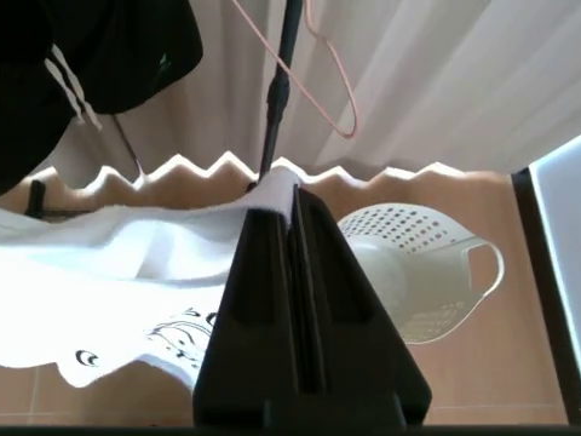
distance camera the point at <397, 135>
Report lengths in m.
The camera is 1.240 meters from the point at <397, 135>.
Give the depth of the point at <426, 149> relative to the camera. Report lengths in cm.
The point at <426, 149> sits about 133.5 centimeters away.
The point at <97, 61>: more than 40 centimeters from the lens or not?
Yes.
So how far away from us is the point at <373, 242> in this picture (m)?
1.378 meters from the camera.
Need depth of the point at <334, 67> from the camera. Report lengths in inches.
Its depth is about 37.1 inches.
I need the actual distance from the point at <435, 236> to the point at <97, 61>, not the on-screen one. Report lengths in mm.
Looks like 1006 millimeters.
